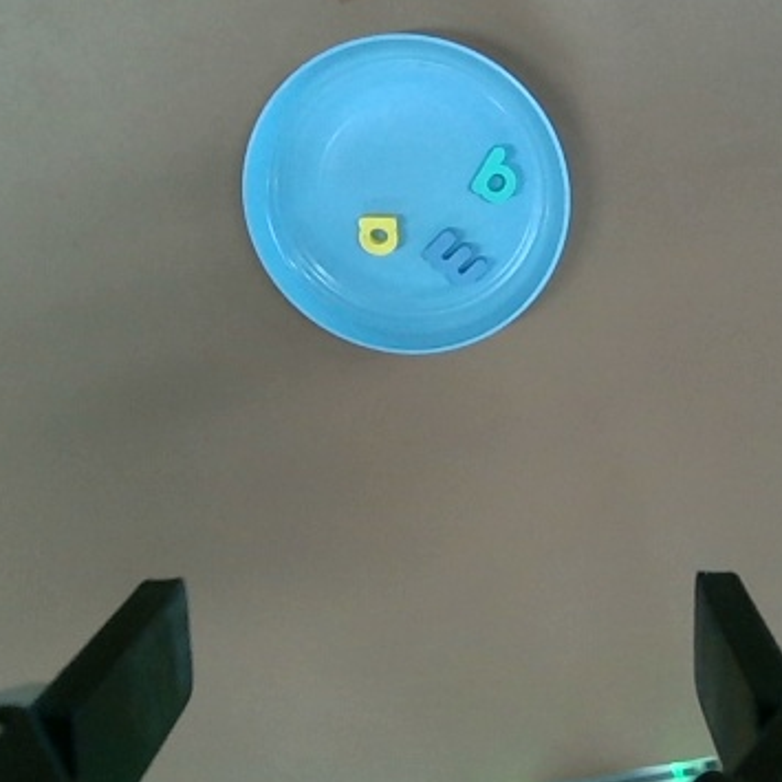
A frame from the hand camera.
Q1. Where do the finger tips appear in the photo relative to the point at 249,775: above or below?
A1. above

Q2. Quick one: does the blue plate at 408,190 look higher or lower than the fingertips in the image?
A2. higher

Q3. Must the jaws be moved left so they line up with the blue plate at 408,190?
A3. yes

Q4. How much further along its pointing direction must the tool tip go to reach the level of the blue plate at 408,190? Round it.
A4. about 38 cm

